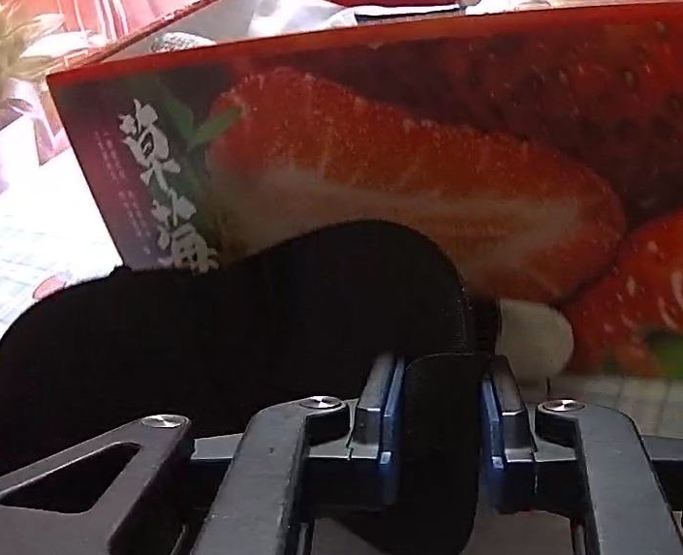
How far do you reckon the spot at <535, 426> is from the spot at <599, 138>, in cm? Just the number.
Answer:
11.0
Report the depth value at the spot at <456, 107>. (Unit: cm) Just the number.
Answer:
20.1
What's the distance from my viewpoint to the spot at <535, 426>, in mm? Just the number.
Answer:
102
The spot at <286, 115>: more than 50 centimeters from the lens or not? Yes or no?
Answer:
no
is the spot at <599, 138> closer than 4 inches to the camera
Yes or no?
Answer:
no
